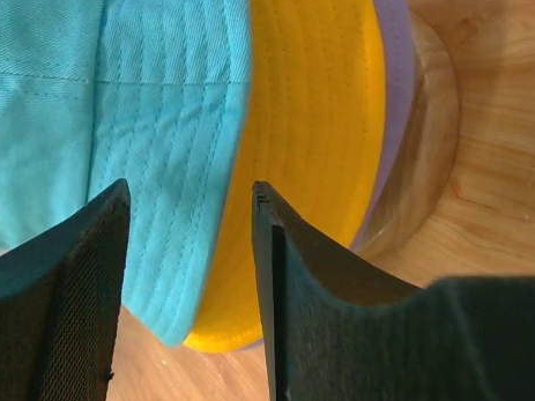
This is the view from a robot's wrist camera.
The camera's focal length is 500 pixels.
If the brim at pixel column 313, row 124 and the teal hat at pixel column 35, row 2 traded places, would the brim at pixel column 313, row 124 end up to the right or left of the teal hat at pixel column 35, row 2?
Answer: Left.
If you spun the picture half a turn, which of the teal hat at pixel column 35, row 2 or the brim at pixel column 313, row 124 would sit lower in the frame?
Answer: The teal hat.
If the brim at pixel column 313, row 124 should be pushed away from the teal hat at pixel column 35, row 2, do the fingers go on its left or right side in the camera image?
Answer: Left.
